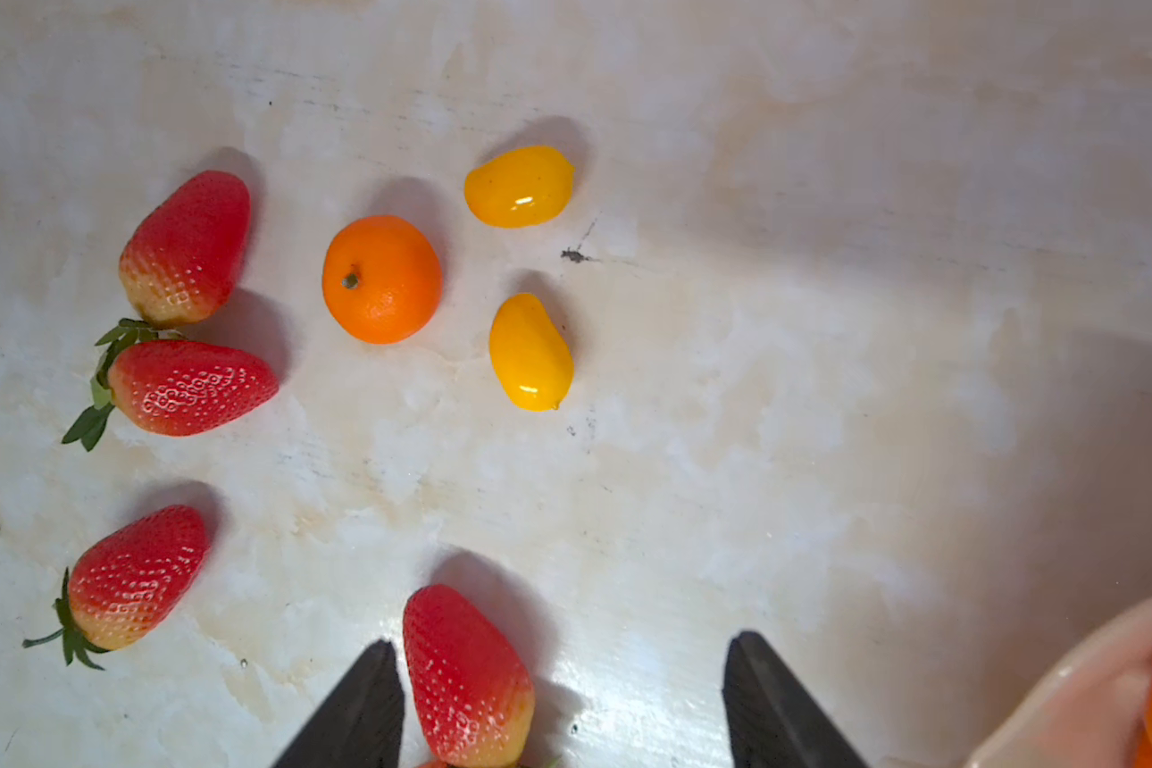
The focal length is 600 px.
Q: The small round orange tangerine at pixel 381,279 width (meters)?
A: approximately 0.041 meters
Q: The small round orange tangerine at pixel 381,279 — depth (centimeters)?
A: approximately 20.5 centimeters
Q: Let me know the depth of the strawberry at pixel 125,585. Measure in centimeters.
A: approximately 22.9 centimeters
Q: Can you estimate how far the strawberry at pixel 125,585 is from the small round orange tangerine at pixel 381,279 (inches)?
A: approximately 6.0 inches
